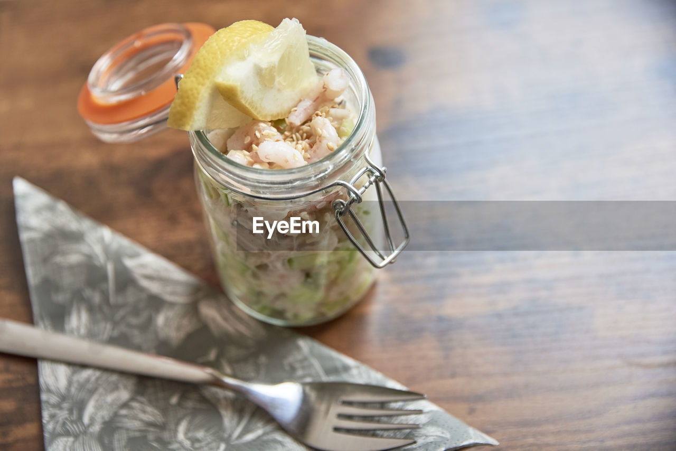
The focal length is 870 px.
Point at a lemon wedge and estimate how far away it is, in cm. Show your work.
Pixel: (203, 74)
Edges: (186, 128), (246, 20)
Size in pixels = √((246 − 186)² + (128 − 20)²) = 124 px
Physical size ≈ 5.7 cm
Distance from the camera = focal length × physical size ÷ size in pixels = 870 × 5.7 ÷ 124 = 40.0 cm
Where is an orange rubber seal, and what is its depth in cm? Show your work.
Pixel: (145, 99)
Edges: (94, 122), (214, 31)
Size in pixels = √((214 − 94)² + (122 − 31)²) = 151 px
Physical size ≈ 8.2 cm
Distance from the camera = focal length × physical size ÷ size in pixels = 870 × 8.2 ÷ 151 = 47.2 cm
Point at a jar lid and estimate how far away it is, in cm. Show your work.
Pixel: (139, 81)
Edges: (93, 132), (194, 22)
Size in pixels = √((194 − 93)² + (132 − 22)²) = 149 px
Physical size ≈ 8.3 cm
Distance from the camera = focal length × physical size ÷ size in pixels = 870 × 8.3 ÷ 149 = 48.5 cm
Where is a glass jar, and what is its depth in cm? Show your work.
Pixel: (304, 196)
Edges: (263, 320), (355, 64)
Size in pixels = √((355 − 263)² + (320 − 64)²) = 272 px
Physical size ≈ 13.9 cm
Distance from the camera = focal length × physical size ÷ size in pixels = 870 × 13.9 ÷ 272 = 44.5 cm
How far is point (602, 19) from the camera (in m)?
0.60
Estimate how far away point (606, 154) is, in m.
0.55
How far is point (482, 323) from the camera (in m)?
0.50
